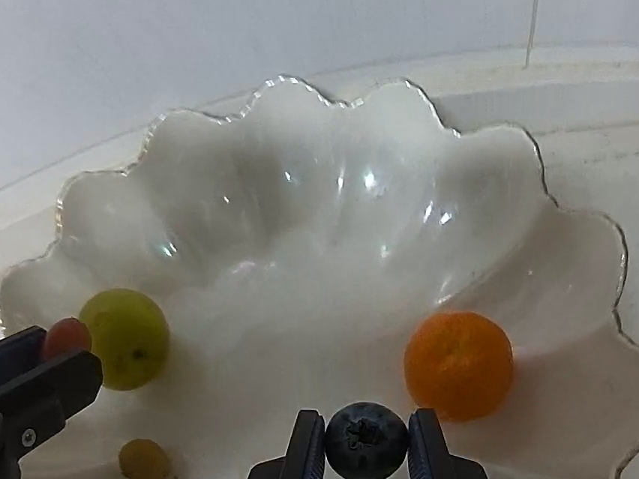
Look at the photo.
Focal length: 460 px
Hey, can you tell me if the orange fruit at (458,364) is narrower than 0.02m? Answer in JSON. Answer: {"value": false}
To reach where the orange fruit at (458,364) sits, must the blueberry move closer to the camera or farther from the camera? Answer in JSON. Answer: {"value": "farther"}
When the orange fruit at (458,364) is moved to the blueberry, is the motion up or down in the image? Answer in JSON. Answer: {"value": "down"}
State which way the orange fruit at (458,364) must move sideways for it to be horizontally centred in the photo. Answer in JSON. Answer: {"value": "left"}
